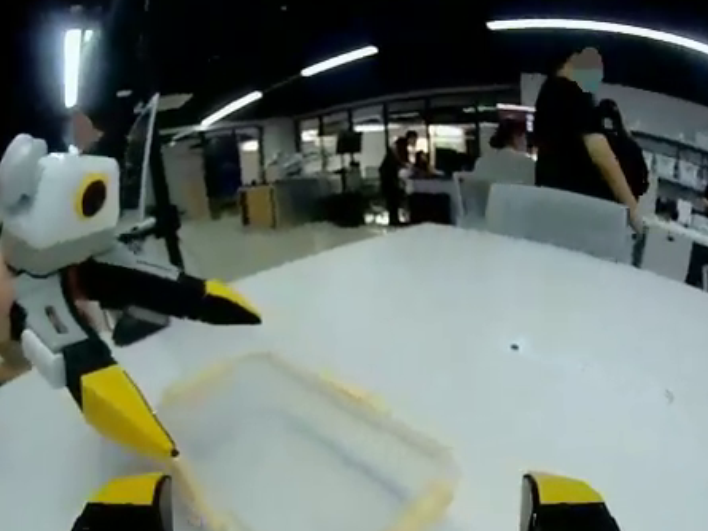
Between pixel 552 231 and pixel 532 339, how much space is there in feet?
2.04

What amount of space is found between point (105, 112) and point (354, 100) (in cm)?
361.4

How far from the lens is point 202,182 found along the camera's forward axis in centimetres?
473.5

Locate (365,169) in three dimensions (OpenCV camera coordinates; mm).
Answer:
(175, -1483, 5023)

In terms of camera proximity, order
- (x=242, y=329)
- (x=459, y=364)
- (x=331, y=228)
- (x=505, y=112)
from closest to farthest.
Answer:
(x=459, y=364), (x=242, y=329), (x=505, y=112), (x=331, y=228)

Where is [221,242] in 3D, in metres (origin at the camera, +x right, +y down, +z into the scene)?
(-1.620, -0.321, 3.945)

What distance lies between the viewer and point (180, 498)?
0.18m

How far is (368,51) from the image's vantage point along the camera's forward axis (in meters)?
3.50

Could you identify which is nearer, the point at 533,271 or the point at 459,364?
the point at 459,364

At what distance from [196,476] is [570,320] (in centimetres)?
49.6

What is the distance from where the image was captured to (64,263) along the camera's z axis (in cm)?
14.2

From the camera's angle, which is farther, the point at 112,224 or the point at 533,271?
the point at 533,271

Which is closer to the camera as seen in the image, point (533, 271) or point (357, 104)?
point (533, 271)

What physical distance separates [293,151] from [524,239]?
15.603 ft

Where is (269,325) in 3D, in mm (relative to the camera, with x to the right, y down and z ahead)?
(-115, 80, 443)

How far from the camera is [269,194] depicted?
14.462ft

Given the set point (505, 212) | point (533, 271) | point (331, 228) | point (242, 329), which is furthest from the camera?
point (331, 228)

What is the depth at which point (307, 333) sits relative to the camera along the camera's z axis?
1.372 feet

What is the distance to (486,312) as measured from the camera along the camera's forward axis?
1.482 feet

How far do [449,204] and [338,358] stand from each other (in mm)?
3490

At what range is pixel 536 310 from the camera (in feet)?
1.47

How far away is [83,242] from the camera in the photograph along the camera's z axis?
0.15m

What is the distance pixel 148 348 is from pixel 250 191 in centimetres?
444.6
